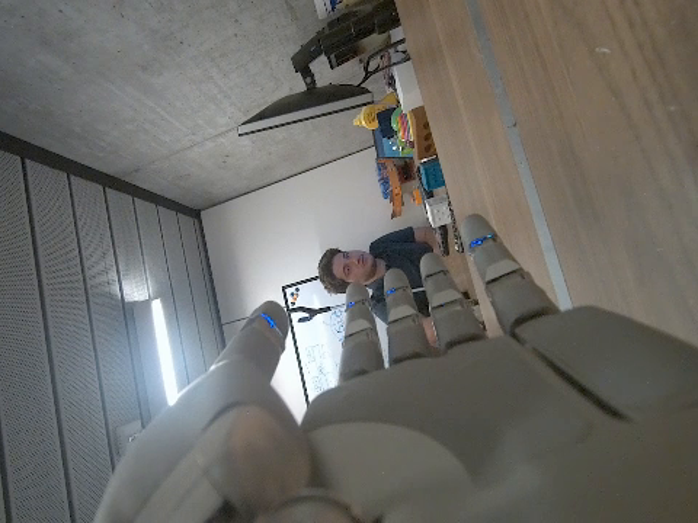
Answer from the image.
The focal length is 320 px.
depth of the spot at pixel 454,25
A: 22cm
B: 32cm
C: 14cm
D: 10cm
Answer:
B
Does the spot at pixel 0,394 appear closer to the camera than the spot at pixel 179,160 in this picture?
A: Yes
B: No
Answer:
A
How much more depth does the spot at pixel 21,448 have than the spot at pixel 534,130?
A: 42cm
B: 77cm
Answer:
B
How far away does the spot at pixel 336,349 sit from the point where this was shot?
A: 199cm
B: 868cm
C: 1814cm
D: 415cm
Answer:
A
